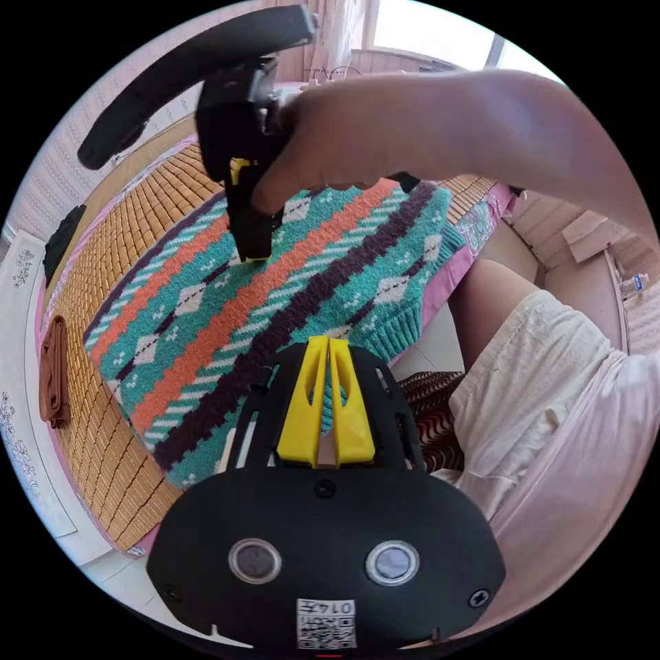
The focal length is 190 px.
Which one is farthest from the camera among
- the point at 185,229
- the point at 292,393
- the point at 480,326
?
the point at 480,326

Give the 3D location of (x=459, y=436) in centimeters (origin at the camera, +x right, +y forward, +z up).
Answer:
(15.4, 18.9, -12.2)

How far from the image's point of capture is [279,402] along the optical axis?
7.6 cm

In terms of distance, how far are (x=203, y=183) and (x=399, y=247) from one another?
0.395m

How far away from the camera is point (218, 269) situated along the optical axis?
0.539ft

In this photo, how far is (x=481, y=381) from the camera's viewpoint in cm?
18.7

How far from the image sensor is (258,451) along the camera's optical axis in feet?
0.191

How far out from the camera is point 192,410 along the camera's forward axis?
0.140 m

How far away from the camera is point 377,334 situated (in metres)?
0.182

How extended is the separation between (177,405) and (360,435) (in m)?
0.173

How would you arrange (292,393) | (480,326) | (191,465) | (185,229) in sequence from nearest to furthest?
(292,393) < (191,465) < (185,229) < (480,326)

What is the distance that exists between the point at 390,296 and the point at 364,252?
0.174 feet

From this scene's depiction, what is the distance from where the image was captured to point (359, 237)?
18.8 centimetres

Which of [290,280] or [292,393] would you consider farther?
[290,280]

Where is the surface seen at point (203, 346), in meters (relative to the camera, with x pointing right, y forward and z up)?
(-0.120, 0.155, -0.010)

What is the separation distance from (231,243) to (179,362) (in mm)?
128

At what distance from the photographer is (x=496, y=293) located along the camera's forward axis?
9.09 inches

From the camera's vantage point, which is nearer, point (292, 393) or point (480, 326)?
point (292, 393)

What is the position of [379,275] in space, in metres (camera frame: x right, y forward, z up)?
(0.046, 0.188, 0.062)

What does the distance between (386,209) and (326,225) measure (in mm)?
78

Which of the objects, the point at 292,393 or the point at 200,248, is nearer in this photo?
the point at 292,393

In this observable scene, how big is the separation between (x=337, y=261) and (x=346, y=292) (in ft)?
0.108

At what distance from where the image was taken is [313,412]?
0.243ft
